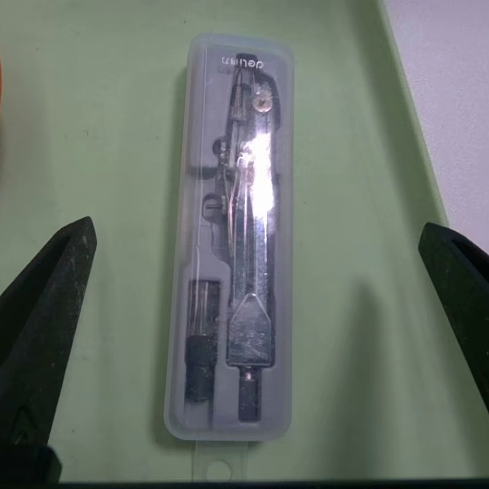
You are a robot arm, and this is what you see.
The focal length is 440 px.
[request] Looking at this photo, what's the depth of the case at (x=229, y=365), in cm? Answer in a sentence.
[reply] The camera sees the case at (x=229, y=365) at a depth of 12.5 cm.
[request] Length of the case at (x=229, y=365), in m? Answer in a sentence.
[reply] In real life, the case at (x=229, y=365) is about 0.129 m long.
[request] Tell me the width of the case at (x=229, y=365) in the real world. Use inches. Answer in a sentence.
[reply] The physical width of the case at (x=229, y=365) comes out to 1.4 in.
